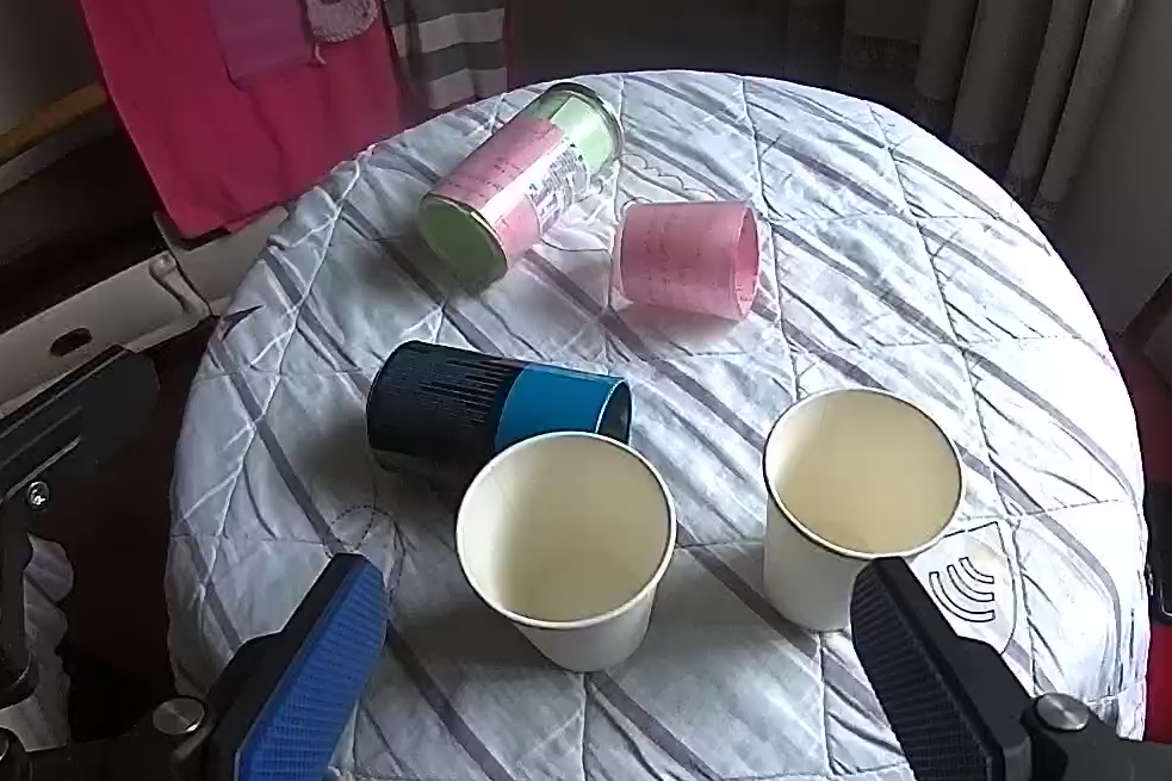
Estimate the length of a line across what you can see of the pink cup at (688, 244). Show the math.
Real span ≈ 5.6 cm
Endpoints: (688, 203), (688, 310)
Apparent span = 310 - 203 = 107 px
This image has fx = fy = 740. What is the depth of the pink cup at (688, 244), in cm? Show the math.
Distance from the camera = focal length * real span / apparent span = 740 * 5.6 / 107 = 38.7 cm
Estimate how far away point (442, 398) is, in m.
0.305
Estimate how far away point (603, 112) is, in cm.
44.4
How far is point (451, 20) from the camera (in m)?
1.042
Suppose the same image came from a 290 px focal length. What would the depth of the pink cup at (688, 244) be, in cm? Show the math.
Distance from the camera = focal length * real span / apparent span = 290 * 5.6 / 107 = 15.2 cm
